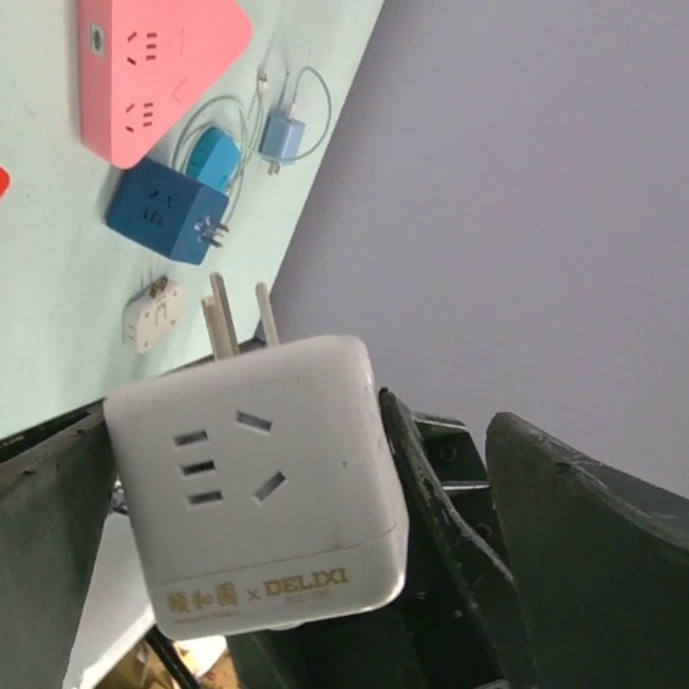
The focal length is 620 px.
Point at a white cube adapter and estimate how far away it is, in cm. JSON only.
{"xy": [251, 444], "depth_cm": 12.9}
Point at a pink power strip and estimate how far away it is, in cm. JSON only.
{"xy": [162, 46], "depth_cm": 36.9}
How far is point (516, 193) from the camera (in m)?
0.776
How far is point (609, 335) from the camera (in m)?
0.773
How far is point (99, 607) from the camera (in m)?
0.836
